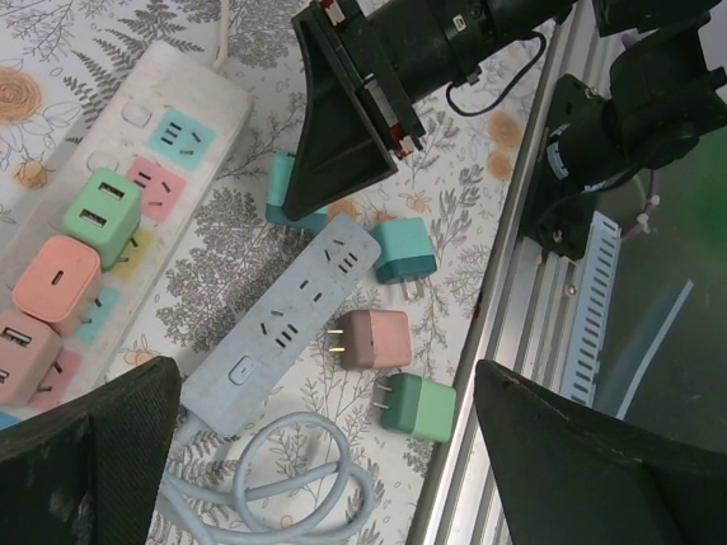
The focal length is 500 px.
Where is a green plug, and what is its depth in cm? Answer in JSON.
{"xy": [103, 216], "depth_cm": 25.2}
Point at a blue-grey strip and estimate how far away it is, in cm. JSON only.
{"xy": [287, 318], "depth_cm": 32.7}
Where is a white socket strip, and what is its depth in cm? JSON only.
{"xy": [191, 76], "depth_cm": 33.6}
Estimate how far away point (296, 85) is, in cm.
40.1
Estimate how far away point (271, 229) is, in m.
0.366
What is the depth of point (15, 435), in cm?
8.8
